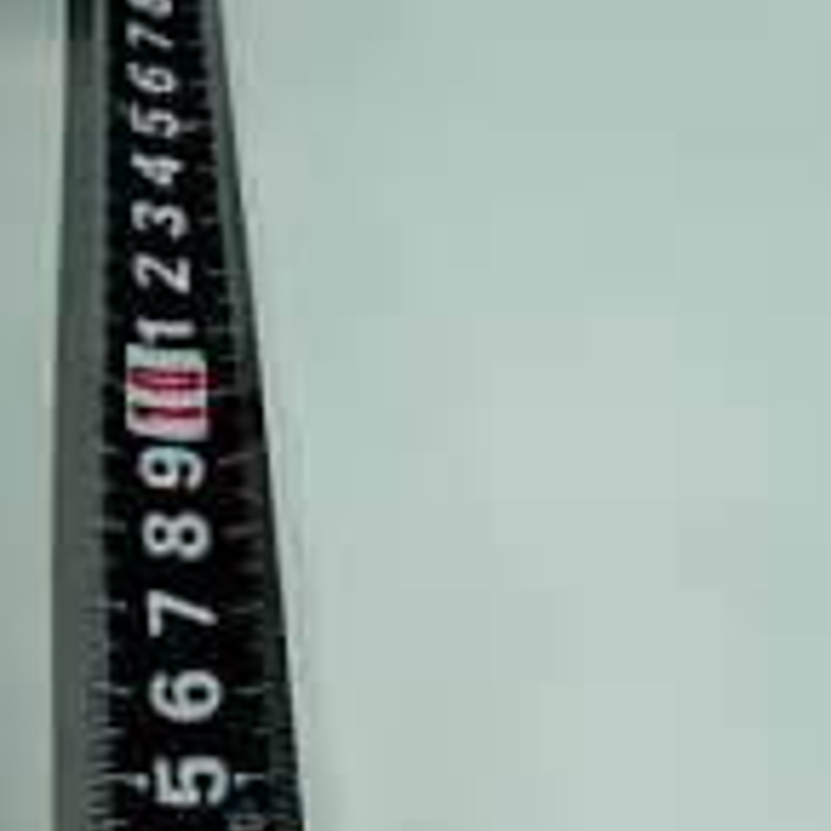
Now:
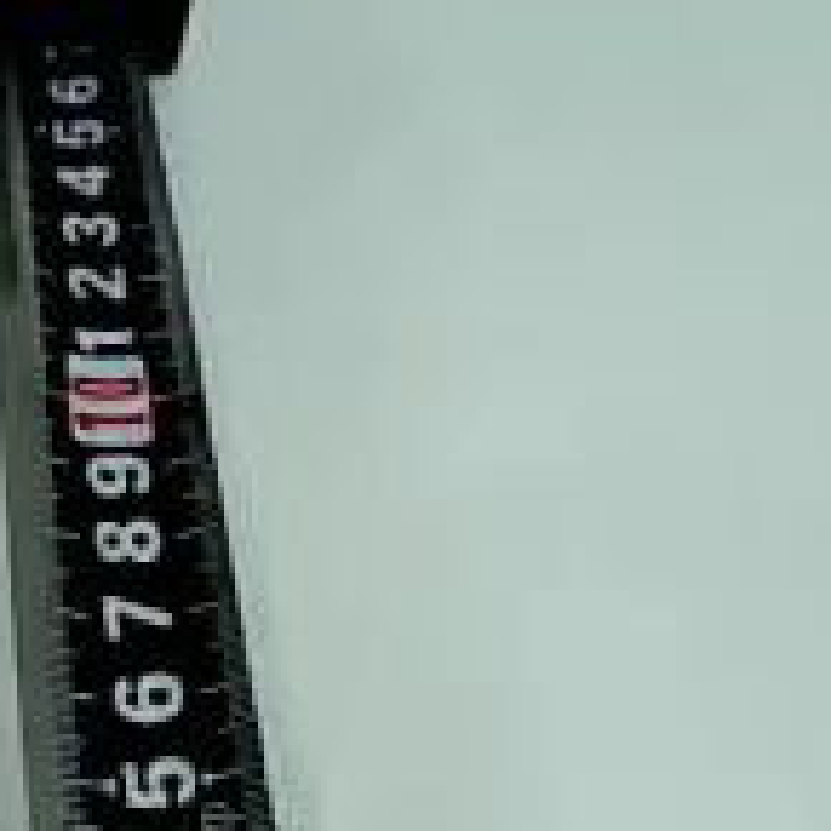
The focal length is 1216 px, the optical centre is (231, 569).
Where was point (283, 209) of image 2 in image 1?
[329, 26]
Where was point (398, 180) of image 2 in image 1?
[430, 13]
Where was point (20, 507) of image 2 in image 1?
[85, 223]
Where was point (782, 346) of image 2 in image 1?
[762, 169]
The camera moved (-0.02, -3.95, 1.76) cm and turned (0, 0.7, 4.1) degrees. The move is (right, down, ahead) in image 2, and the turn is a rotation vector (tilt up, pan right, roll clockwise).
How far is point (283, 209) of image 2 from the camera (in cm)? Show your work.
Match in image 1: (329, 26)
Lens distortion: too large to triangulate
Depth ≈ 17.2 cm
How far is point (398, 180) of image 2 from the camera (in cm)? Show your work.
Match in image 1: (430, 13)
Lens distortion: too large to triangulate
Depth ≈ 17.5 cm
